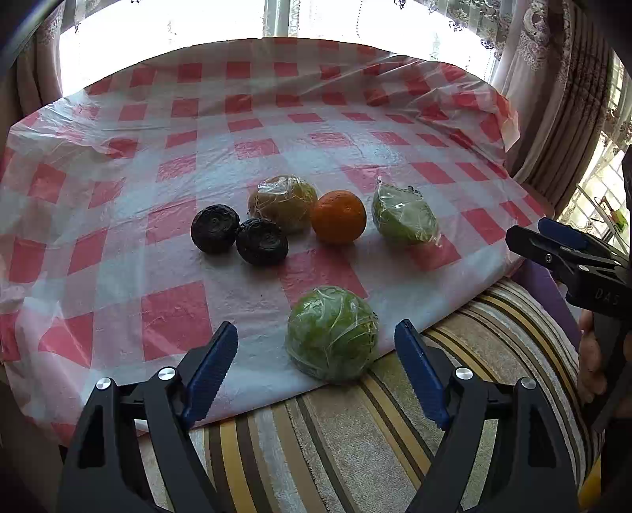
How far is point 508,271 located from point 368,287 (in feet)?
0.60

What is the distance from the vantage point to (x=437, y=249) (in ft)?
0.70

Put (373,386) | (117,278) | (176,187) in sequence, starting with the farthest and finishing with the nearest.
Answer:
(176,187), (117,278), (373,386)

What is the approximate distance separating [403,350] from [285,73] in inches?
23.59

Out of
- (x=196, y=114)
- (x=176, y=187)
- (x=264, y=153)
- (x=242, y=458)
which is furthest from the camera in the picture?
(x=196, y=114)

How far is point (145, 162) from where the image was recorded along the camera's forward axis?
28.0cm

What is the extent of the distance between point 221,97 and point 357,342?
524mm

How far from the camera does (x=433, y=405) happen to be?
2.54 inches

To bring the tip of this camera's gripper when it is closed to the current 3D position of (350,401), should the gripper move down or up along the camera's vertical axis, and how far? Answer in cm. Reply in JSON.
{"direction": "down", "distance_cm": 4.9}

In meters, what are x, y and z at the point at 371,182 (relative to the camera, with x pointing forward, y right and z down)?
(0.272, 0.063, -0.094)

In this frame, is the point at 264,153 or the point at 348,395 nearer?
the point at 348,395

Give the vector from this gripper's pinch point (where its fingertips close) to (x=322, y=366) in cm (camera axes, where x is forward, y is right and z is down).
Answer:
(-0.5, 0.3, 2.3)

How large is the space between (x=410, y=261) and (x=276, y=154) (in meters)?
0.21

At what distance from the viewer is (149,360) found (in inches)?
5.06

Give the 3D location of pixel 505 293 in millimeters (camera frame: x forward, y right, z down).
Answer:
(197, 197, 33)

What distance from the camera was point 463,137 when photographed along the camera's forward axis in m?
0.41

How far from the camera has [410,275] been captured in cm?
19.3

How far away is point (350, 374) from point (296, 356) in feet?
0.11

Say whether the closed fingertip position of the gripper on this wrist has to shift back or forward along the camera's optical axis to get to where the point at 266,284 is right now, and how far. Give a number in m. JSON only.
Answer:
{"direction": "forward", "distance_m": 0.047}

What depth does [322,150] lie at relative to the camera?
1.025 feet

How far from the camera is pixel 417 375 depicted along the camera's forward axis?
0.08 meters

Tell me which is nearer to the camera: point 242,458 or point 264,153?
point 242,458

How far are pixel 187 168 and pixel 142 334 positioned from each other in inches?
8.70

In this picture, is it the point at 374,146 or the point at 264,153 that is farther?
the point at 374,146

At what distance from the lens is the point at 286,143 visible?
317mm

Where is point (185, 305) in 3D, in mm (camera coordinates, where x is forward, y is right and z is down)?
(159, -97, 32)

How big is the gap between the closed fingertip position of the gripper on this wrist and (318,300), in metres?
0.02
